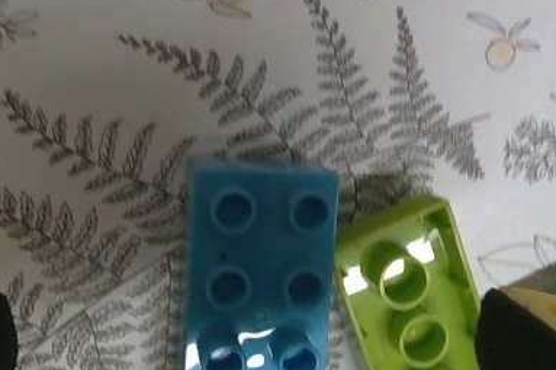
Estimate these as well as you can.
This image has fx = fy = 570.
A tool is carried from the glossy blue eight-stud brick seen at (259, 299) straight over to the lime brick seen at (411, 335). Does it head right or left in the picture?
1. left 2. right
2. right
In pixel coordinates, is x of the glossy blue eight-stud brick seen at (259, 299) minus x of the lime brick seen at (411, 335) positive or negative?
1. positive 2. negative
2. negative
